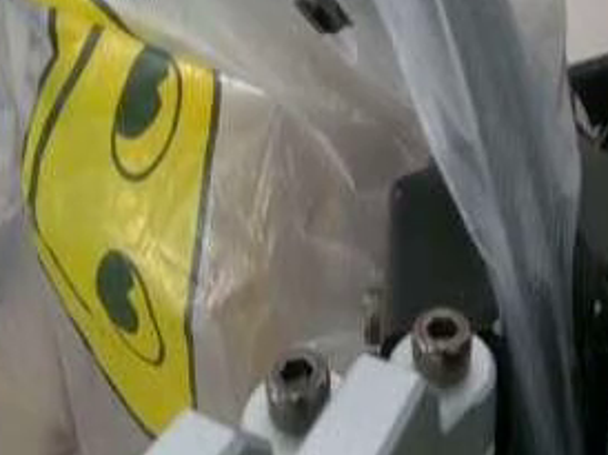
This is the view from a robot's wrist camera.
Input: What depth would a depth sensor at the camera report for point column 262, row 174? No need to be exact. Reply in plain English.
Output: As far as I can tell, point column 262, row 174 is 146 millimeters from the camera.
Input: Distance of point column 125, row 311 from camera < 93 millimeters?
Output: No
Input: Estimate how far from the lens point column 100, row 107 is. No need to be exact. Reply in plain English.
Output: From the lens, point column 100, row 107 is about 162 millimeters away.
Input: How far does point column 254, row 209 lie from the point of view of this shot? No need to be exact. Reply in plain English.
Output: Looking through the camera, point column 254, row 209 is about 146 millimeters away.
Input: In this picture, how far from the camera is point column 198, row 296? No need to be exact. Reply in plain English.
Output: The camera is separated from point column 198, row 296 by 149 millimeters.
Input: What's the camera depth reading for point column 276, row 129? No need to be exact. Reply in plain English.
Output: The picture puts point column 276, row 129 at a depth of 144 millimeters.
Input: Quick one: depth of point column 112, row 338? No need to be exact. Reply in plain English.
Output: Point column 112, row 338 lies at roughly 172 millimeters from the camera.
